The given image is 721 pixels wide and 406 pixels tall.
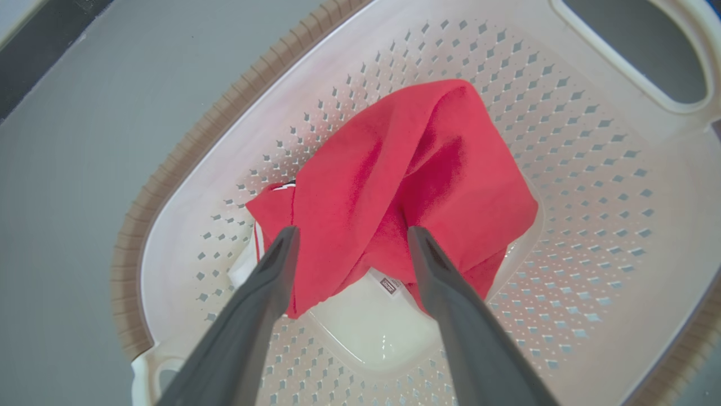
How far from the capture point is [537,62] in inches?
6.17

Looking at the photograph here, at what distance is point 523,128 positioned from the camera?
0.629ft

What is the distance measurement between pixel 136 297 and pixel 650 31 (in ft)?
1.663

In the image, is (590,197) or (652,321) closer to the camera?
(652,321)

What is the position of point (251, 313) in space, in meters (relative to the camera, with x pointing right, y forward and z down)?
(-0.027, 0.070, 0.029)

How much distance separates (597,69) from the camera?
0.135 m

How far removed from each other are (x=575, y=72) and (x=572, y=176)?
0.073 metres

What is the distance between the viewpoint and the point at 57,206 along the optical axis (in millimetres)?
327

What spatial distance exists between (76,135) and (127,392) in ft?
1.050

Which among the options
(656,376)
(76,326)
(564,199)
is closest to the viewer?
(656,376)

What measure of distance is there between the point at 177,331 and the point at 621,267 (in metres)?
0.271

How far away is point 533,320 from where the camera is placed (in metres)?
0.181

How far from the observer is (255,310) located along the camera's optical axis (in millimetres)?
70

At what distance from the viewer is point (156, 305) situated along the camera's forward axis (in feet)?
0.540

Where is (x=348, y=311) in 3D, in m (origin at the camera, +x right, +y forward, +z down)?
(-0.011, 0.281, 0.116)

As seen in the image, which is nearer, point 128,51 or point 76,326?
point 76,326

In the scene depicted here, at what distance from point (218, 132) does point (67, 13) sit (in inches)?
14.36

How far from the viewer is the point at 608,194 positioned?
16.8cm

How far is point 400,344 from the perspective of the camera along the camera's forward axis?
268 millimetres

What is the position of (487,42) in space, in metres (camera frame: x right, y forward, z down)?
(0.079, 0.166, -0.096)

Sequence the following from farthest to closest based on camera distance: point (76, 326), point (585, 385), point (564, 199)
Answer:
point (76, 326) > point (564, 199) > point (585, 385)

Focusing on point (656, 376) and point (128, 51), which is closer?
point (656, 376)

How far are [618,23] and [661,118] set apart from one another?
26.7cm
